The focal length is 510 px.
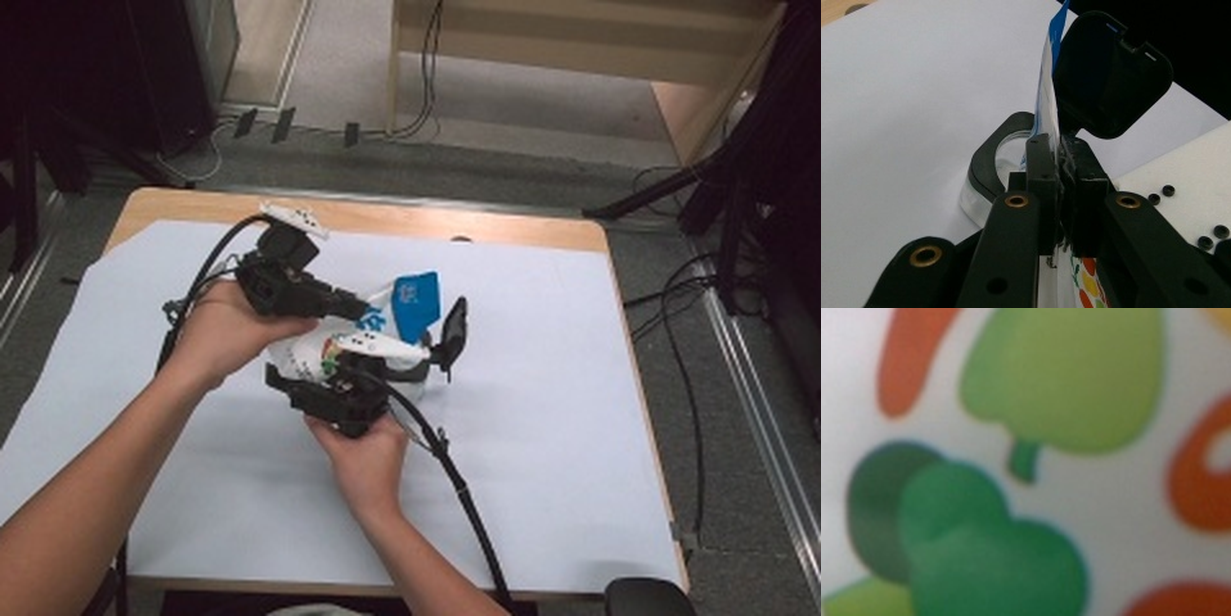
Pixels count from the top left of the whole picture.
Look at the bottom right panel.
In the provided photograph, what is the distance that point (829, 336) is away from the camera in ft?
0.162

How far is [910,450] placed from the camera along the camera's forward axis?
0.157ft

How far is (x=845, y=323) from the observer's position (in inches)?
1.92

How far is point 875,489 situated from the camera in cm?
4.9

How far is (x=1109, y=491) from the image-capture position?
0.149 feet

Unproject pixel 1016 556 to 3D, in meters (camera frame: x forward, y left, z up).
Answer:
(0.047, 0.001, -0.009)

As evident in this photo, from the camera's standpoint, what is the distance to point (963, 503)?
0.047 m

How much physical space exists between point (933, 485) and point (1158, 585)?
0.022 meters

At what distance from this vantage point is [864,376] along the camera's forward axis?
0.048m

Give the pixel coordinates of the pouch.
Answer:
(1076, 480)

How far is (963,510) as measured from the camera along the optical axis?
0.156 feet

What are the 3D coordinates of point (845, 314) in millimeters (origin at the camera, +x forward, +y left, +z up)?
(49, 18, 15)
